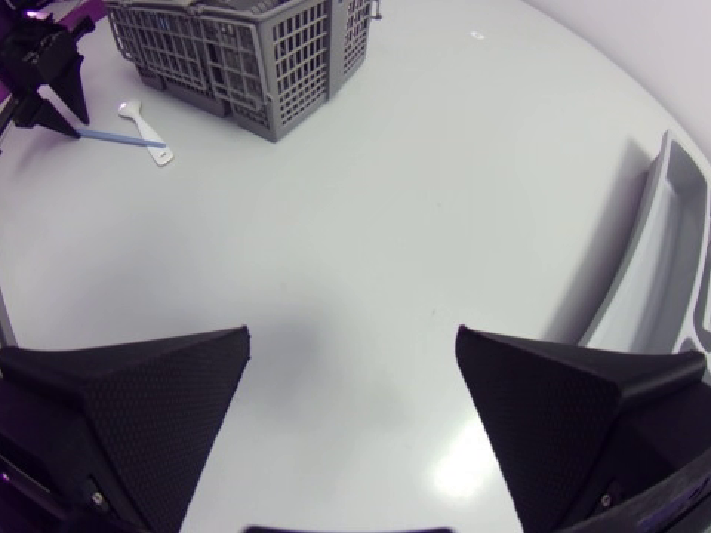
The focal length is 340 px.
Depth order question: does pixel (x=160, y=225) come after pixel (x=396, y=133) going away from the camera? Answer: no
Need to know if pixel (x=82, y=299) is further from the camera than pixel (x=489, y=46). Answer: no
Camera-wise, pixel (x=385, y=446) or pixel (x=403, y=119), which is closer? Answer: pixel (x=385, y=446)
